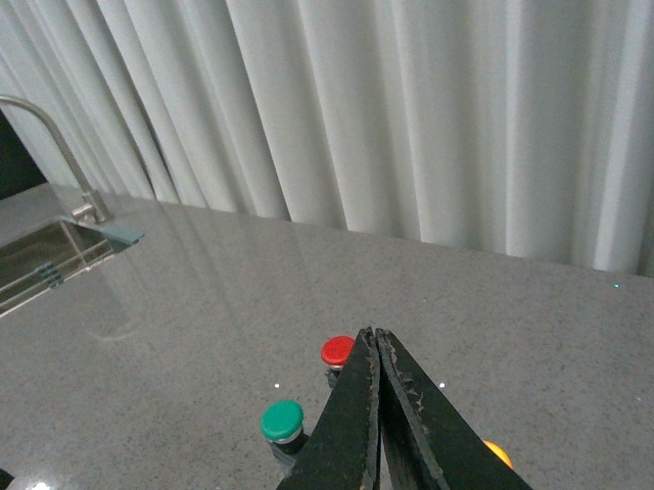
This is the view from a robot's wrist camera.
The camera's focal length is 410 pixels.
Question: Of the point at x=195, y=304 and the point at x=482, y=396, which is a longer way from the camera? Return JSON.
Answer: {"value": "point at x=195, y=304"}

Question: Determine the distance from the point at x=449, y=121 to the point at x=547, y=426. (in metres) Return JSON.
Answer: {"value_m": 0.413}

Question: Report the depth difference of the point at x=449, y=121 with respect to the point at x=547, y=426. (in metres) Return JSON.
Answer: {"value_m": 0.221}

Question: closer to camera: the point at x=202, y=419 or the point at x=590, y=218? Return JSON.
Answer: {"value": "point at x=202, y=419"}

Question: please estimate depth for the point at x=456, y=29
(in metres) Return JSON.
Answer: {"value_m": 0.523}

